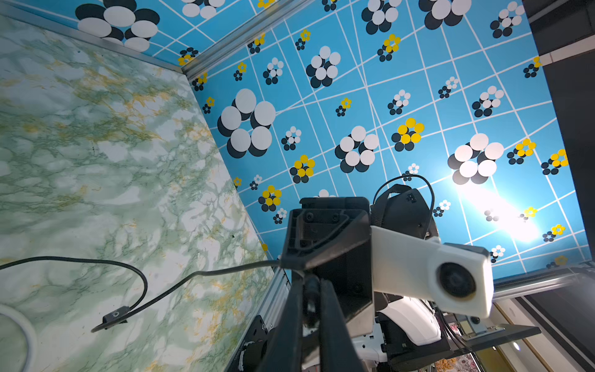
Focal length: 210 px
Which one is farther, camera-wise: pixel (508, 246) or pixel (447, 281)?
pixel (508, 246)
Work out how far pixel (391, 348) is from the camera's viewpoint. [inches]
about 16.2 inches
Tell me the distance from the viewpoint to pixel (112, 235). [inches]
about 14.1 inches
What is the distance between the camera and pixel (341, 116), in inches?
about 26.7 inches
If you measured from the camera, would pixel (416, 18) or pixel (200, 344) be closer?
pixel (200, 344)
